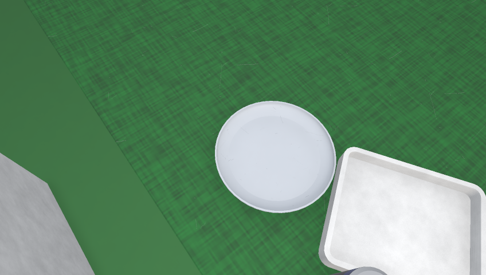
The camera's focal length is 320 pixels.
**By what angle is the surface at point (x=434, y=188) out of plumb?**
90°

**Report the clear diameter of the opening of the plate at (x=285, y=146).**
18 centimetres

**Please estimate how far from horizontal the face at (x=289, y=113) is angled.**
23°

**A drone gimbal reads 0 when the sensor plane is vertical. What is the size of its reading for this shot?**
63°

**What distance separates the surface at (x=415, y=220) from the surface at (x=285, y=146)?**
21 centimetres

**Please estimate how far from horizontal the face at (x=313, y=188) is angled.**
18°

